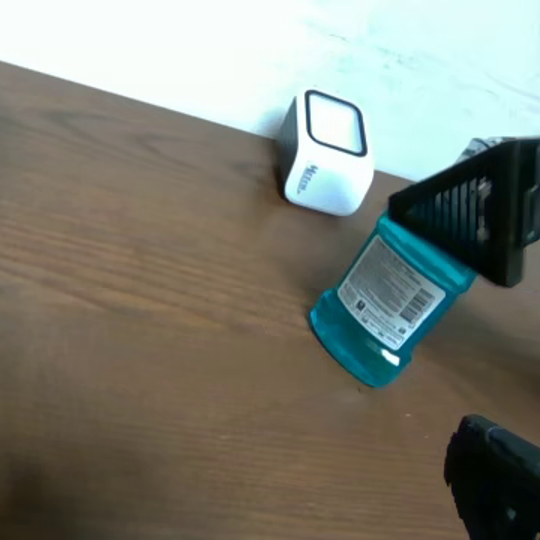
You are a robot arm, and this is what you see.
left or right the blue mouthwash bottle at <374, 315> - Right.
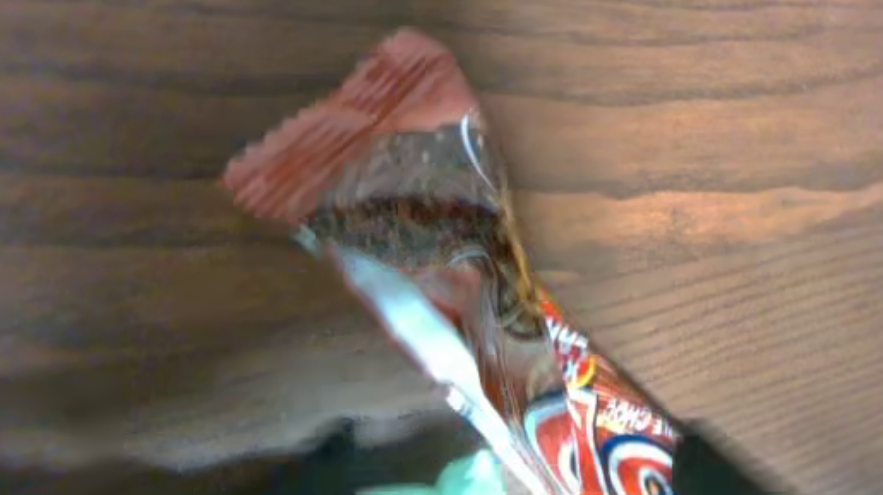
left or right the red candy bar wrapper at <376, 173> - Left.
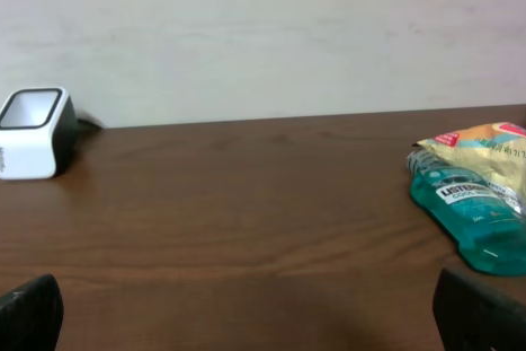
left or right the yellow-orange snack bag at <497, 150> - Right.
